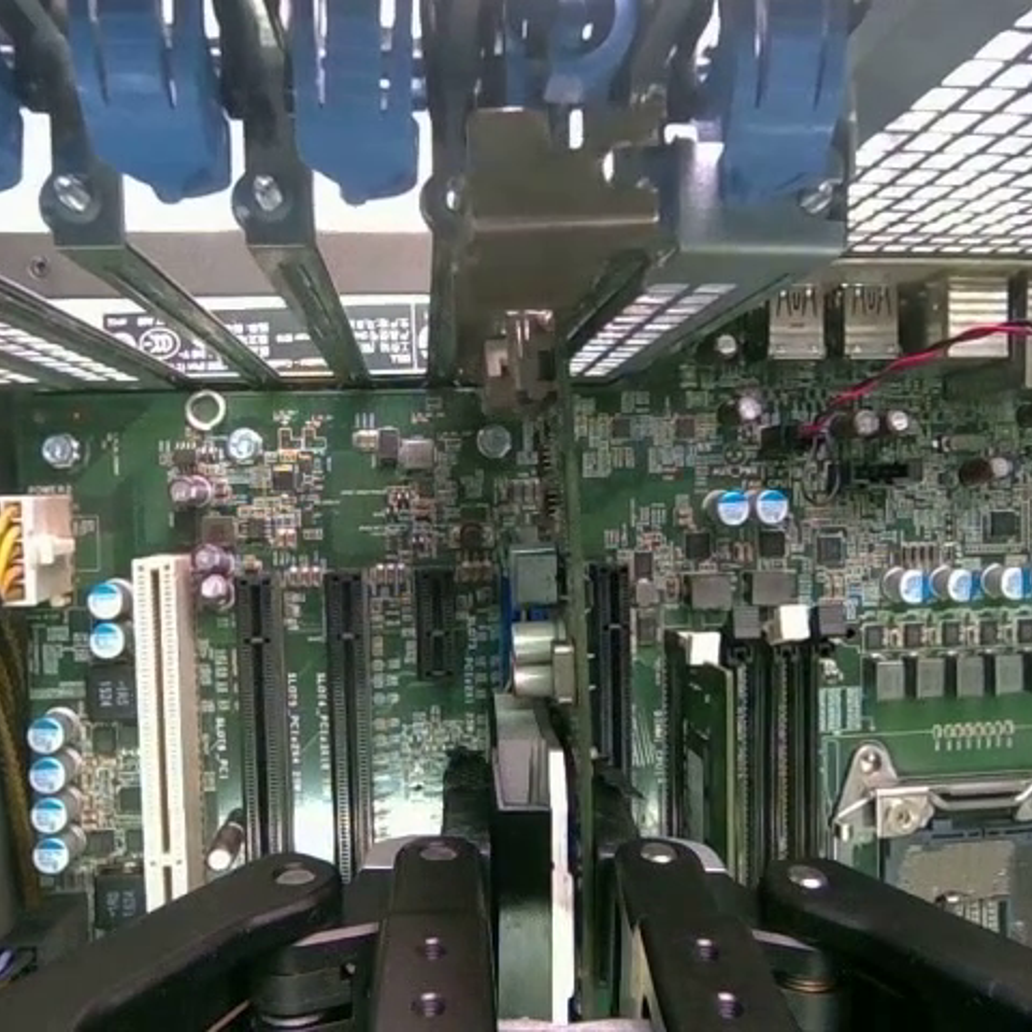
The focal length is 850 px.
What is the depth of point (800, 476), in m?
0.21
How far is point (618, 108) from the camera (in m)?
0.09
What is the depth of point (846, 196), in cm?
9.7
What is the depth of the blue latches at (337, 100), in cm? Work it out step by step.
Real size ≈ 1.1 cm
Edges: (296, 103), (412, 97)
Apparent size = √((412 - 296)² + (103 - 97)²) = 116 px
Depth = focal length · real size / apparent size = 850 · 1.1 / 116 = 8.1 cm
